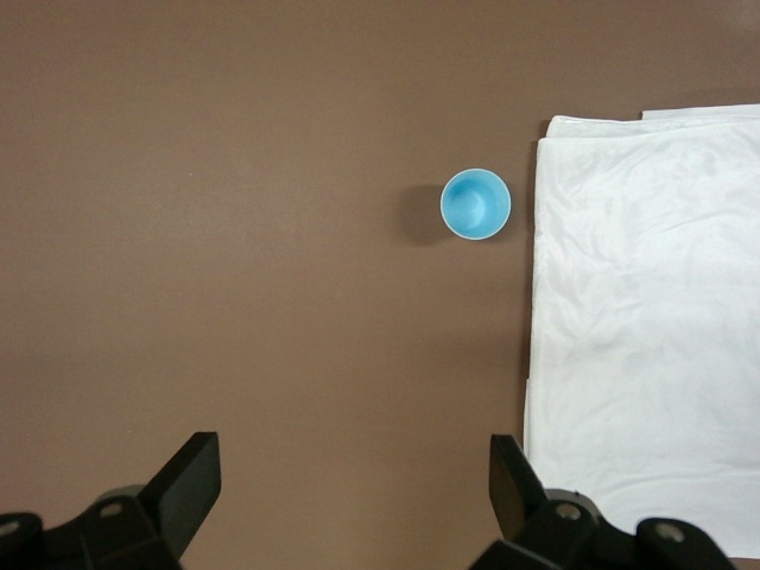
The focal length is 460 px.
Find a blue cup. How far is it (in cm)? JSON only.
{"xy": [476, 202], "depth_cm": 57.7}
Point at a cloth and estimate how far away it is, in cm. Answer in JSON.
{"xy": [643, 404], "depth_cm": 59.0}
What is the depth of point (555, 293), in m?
0.58
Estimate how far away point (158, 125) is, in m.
0.58
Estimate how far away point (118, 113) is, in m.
0.58
